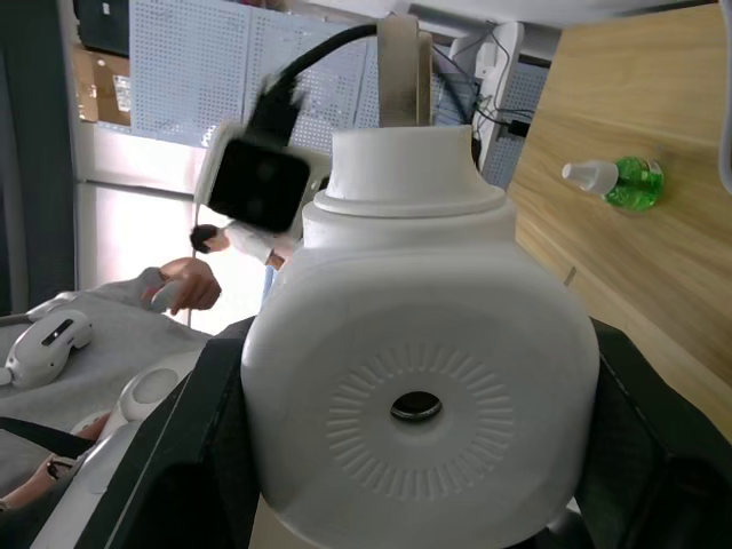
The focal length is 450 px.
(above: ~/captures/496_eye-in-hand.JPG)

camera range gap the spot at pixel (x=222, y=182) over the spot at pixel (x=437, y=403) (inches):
5.2
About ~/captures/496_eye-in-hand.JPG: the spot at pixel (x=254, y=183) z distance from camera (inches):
8.3
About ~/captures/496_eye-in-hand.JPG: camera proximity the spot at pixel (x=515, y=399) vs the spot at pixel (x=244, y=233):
spot at pixel (x=515, y=399)
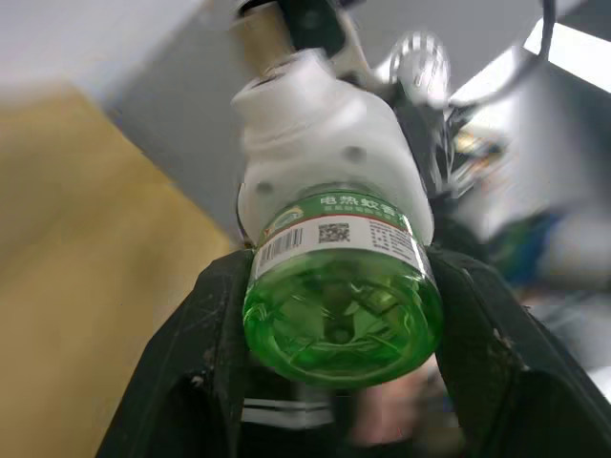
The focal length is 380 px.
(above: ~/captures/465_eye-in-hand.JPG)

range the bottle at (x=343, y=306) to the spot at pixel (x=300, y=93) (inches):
2.3
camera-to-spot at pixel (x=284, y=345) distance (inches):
3.1
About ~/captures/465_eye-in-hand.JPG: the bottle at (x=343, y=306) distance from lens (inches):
2.9
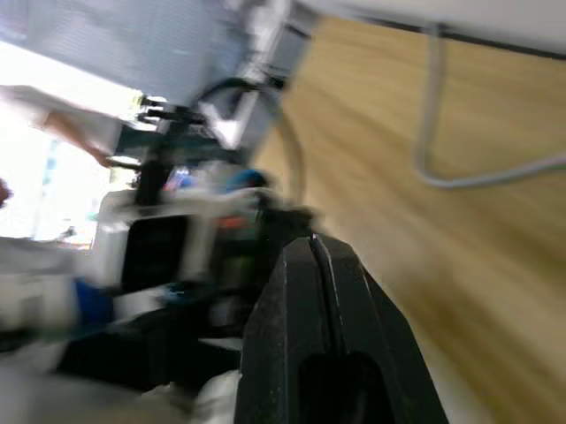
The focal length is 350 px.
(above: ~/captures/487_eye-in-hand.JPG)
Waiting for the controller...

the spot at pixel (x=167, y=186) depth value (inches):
7.7
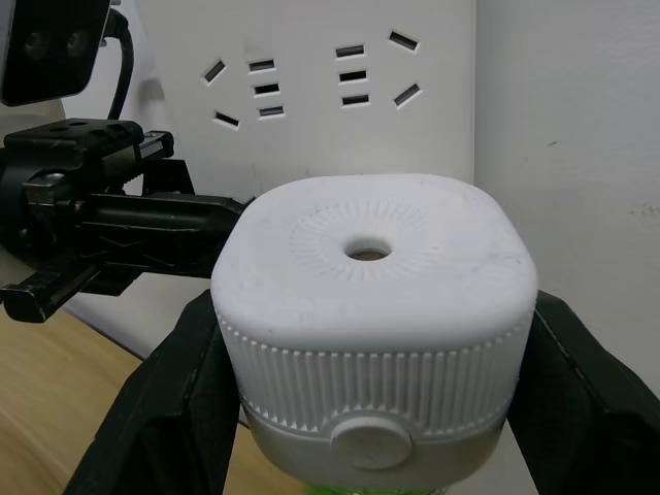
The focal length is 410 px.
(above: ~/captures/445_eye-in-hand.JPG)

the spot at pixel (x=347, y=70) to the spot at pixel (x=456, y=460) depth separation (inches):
1.2
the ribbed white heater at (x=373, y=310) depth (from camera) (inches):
2.3
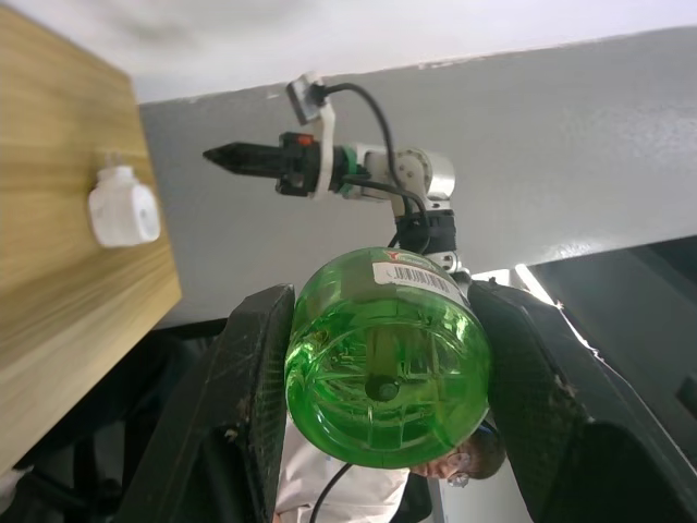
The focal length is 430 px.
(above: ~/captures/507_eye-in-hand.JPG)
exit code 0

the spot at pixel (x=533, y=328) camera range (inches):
2.8
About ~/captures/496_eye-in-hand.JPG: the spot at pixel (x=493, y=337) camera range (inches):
2.6
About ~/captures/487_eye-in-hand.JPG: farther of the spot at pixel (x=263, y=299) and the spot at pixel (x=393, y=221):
spot at pixel (x=393, y=221)
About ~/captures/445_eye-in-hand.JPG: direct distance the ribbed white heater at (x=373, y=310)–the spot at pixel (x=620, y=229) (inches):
4.3
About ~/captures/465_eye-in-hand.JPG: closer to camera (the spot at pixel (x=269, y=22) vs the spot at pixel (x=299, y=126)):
spot at pixel (x=299, y=126)
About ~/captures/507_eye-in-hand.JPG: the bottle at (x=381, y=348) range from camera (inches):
3.2
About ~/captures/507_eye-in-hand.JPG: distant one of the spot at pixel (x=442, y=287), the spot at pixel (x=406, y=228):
spot at pixel (x=406, y=228)
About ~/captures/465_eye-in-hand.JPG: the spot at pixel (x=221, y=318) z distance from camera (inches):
2.6
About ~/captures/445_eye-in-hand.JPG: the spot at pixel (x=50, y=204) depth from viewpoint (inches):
4.4
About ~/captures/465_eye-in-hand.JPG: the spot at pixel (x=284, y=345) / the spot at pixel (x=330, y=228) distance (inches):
1.0
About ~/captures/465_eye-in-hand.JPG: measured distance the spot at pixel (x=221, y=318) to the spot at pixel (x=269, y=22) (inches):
5.5
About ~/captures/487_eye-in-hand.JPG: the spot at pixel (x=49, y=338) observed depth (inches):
10.7
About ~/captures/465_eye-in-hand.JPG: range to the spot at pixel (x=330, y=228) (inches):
2.9
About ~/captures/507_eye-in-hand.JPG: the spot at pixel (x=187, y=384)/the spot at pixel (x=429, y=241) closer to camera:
spot at pixel (x=187, y=384)
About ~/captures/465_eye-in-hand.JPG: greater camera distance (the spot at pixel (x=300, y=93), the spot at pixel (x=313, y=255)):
spot at pixel (x=300, y=93)
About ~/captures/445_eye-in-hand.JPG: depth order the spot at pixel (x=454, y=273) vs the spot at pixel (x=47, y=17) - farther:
spot at pixel (x=47, y=17)
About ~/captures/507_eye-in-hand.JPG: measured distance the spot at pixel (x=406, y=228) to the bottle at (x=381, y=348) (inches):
13.1
